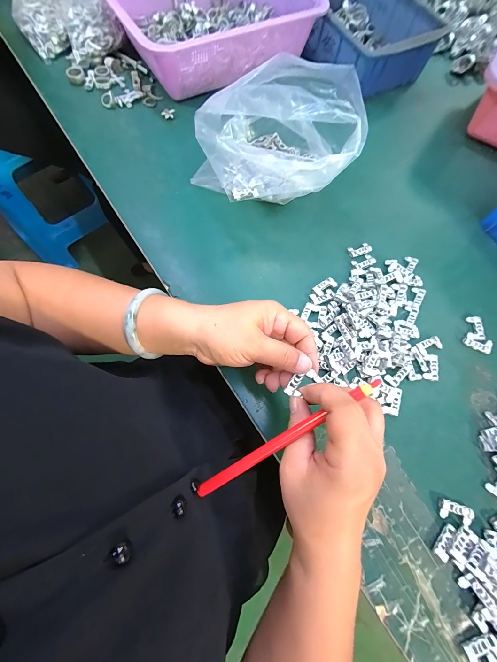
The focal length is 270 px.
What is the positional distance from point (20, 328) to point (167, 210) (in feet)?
0.778

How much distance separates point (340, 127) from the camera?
0.324 meters

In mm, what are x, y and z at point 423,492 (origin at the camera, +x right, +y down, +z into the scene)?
(174, 161, 268)

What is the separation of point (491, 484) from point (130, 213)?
1.689ft

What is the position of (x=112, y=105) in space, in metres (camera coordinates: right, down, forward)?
(-0.208, -0.343, 0.410)

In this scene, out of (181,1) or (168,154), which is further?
(181,1)

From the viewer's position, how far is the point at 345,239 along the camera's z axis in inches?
14.33

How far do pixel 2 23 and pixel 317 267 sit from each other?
684 mm

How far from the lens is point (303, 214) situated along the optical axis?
1.244ft

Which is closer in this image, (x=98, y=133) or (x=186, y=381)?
(x=186, y=381)

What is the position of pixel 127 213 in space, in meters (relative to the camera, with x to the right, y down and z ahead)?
(-0.161, -0.156, 0.358)

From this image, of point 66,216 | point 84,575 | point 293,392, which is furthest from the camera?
point 66,216

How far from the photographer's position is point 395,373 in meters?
0.303

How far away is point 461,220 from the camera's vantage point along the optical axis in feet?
1.281

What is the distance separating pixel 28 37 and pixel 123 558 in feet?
2.318

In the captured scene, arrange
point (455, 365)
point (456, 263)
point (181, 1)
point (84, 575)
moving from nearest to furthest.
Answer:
point (84, 575) → point (455, 365) → point (456, 263) → point (181, 1)

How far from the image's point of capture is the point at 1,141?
26.76 inches

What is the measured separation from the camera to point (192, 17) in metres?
0.448

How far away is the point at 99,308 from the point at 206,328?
11.1 centimetres

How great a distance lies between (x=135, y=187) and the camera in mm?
371

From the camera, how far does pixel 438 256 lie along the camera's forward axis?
14.27 inches

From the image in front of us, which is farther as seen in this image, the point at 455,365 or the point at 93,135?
the point at 93,135

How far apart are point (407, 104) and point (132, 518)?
67.8 centimetres
